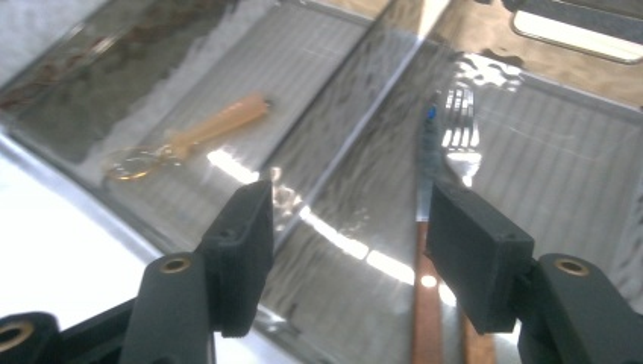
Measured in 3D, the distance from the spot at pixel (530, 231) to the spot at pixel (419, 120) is 10.5cm.
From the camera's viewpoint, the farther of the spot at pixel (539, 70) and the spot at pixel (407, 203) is the spot at pixel (539, 70).
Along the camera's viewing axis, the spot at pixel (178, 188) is 24.8cm out.
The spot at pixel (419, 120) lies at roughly 24.7cm from the camera.
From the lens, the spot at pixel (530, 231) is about 20.6cm away.
